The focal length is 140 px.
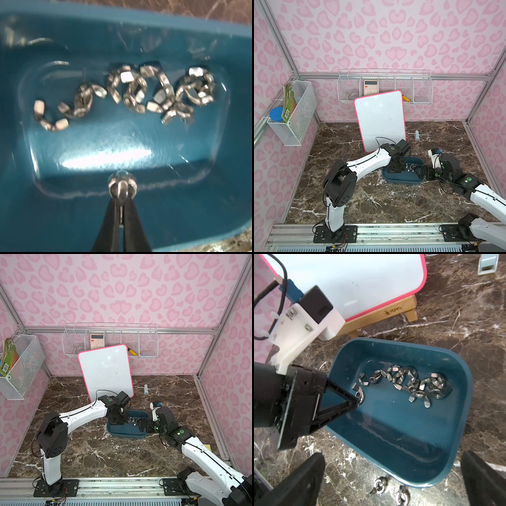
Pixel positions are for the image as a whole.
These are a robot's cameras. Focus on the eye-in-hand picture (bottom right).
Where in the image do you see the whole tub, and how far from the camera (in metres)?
(467, 393), 0.153 metres

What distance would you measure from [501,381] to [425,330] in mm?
154

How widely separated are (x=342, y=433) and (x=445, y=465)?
0.524 ft

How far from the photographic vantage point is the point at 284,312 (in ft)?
0.47

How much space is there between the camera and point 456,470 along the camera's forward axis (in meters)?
0.19

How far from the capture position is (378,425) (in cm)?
26.9

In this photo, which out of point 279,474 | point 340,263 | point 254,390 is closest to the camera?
point 254,390

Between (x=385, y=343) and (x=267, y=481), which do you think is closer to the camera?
(x=385, y=343)

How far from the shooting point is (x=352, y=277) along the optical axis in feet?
0.86

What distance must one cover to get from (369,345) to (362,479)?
23.0 centimetres

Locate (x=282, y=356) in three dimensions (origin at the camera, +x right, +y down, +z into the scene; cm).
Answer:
(-8.8, -2.0, 13.5)

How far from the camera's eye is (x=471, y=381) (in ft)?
0.51

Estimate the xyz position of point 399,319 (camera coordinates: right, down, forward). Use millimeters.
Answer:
(45, -128, 320)

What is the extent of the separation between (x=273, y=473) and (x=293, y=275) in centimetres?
44.3

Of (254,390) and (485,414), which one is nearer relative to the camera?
(254,390)

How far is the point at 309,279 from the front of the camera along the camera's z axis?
288 millimetres

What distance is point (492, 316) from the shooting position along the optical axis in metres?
0.22

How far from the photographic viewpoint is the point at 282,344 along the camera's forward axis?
5.66 inches
